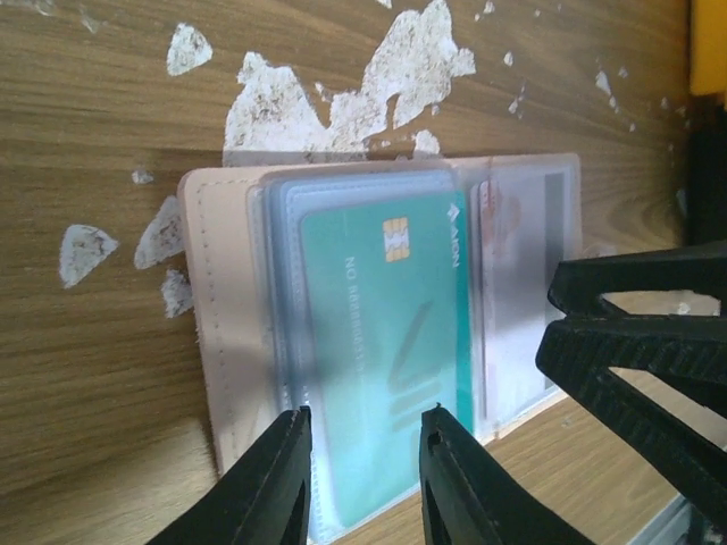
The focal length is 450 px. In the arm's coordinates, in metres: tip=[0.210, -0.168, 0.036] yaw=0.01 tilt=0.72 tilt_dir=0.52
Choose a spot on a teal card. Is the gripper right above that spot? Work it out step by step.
Teal card: at (387, 278)
Going straight down, the gripper lands at: (319, 409)
Offset right in the image ~ 0.020 m
Offset up in the image ~ 0.031 m
Image right, in the arm's axes = (cos(yaw), sin(yaw)) = (cos(0.01), sin(0.01)) = (1.000, 0.010)
Image up, in the arm's axes = (-sin(yaw), cos(yaw)) = (-0.010, 1.000)
Move = offset right * image right + offset up * image up = 0.020 * (1.000, 0.010) + 0.031 * (-0.010, 1.000) = (0.020, 0.031) m
Target = tip + move = (0.210, -0.168) + (0.020, 0.031) = (0.230, -0.137) m
Length of the move = sqrt(0.020**2 + 0.031**2) = 0.037 m
Lined up (within 0.02 m)? 0.037 >= 0.02, so no
